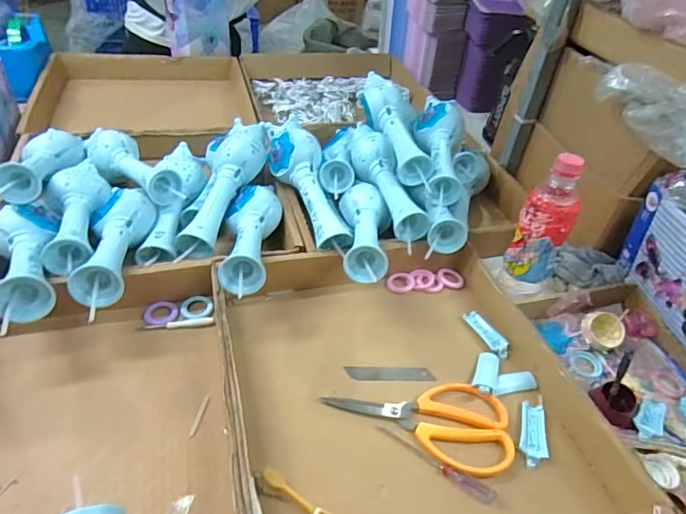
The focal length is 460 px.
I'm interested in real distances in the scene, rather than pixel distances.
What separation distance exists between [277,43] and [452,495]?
8.172 ft

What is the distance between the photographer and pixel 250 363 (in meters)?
0.49

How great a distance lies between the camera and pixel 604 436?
445 millimetres

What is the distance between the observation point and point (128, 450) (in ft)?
1.39

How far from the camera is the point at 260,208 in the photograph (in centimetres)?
61.4

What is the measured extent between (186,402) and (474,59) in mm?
903

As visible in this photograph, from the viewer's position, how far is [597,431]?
1.484 feet

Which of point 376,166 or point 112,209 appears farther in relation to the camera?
point 376,166

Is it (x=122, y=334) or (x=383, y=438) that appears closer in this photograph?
(x=383, y=438)

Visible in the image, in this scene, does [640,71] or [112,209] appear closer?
[640,71]

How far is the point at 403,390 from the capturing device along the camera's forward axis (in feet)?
1.62

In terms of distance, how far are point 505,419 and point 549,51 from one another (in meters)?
0.51

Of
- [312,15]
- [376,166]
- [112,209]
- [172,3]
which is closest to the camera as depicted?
[112,209]

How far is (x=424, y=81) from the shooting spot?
1084 millimetres

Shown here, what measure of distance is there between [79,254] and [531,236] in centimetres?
52.6

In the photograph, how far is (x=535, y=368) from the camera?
522mm

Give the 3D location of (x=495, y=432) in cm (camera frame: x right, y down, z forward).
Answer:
(15.2, 17.5, 45.9)

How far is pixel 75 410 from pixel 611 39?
0.76 m

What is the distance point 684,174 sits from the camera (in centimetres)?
54.6

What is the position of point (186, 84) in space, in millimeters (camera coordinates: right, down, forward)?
(-351, -389, 1036)

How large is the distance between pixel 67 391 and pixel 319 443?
0.26 meters

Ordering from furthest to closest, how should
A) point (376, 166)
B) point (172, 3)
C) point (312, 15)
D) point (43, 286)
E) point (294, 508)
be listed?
point (312, 15) → point (172, 3) → point (376, 166) → point (43, 286) → point (294, 508)

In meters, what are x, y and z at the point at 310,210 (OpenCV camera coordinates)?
(-0.044, -0.063, 0.618)
